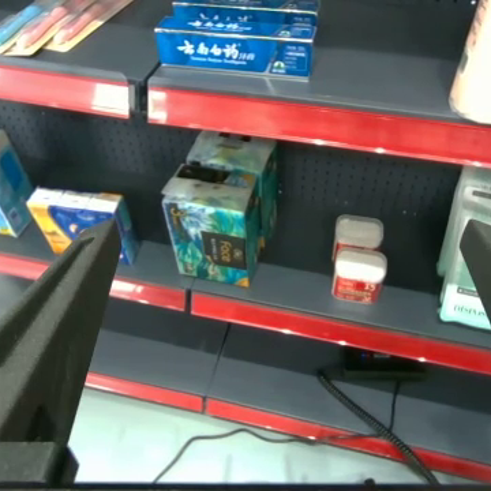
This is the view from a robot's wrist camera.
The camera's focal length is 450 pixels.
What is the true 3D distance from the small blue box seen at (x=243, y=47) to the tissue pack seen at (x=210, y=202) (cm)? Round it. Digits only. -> 23
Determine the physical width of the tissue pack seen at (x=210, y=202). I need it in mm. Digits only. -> 145
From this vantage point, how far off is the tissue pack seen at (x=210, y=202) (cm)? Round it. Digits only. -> 66
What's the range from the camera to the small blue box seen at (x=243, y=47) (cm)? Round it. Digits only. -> 50
